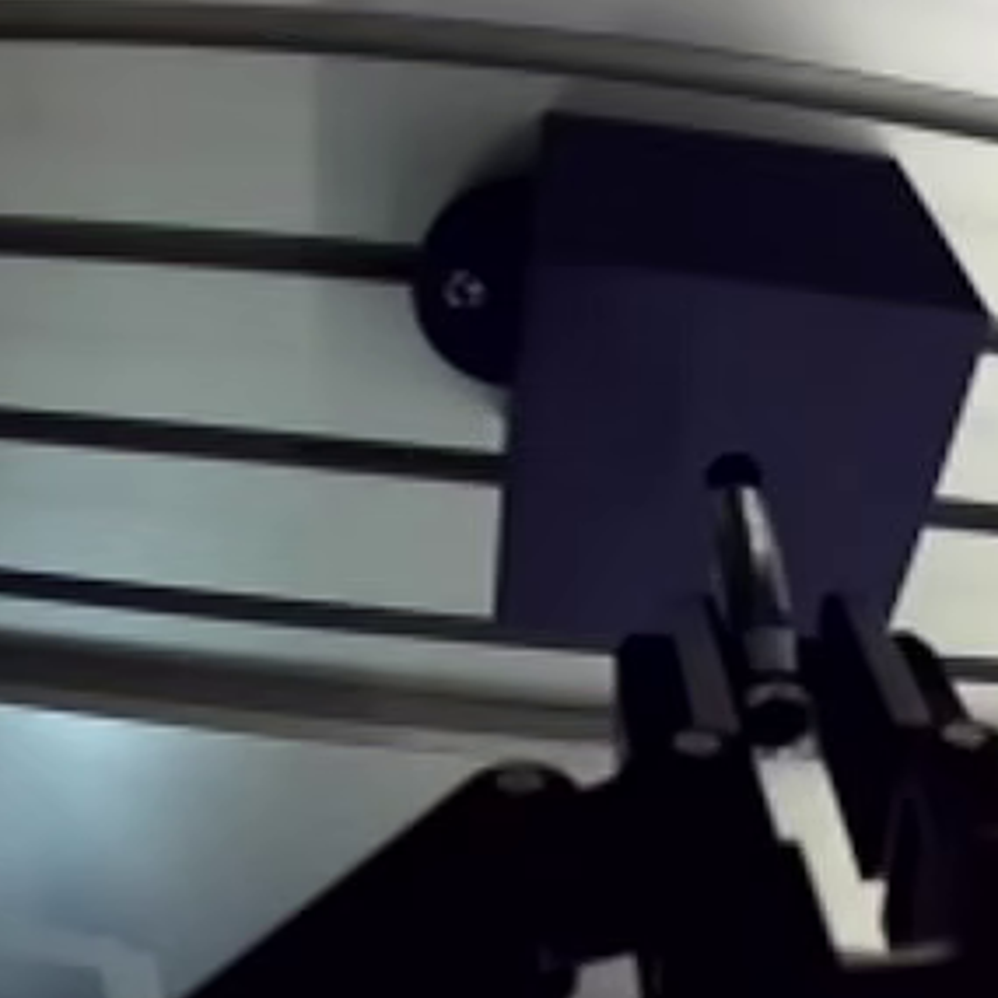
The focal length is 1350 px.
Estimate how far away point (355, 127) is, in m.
0.262
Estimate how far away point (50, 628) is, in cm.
34.4
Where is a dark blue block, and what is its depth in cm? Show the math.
Position in the image: (758, 320)
Opposite edges: (519, 372), (954, 420)
Apparent size = √((954 - 519)² + (420 - 372)²) = 438 px
Physical size ≈ 7.4 cm
Depth = focal length · physical size / apparent size = 1350 · 7.4 / 438 = 22.8 cm
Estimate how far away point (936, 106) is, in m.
0.262
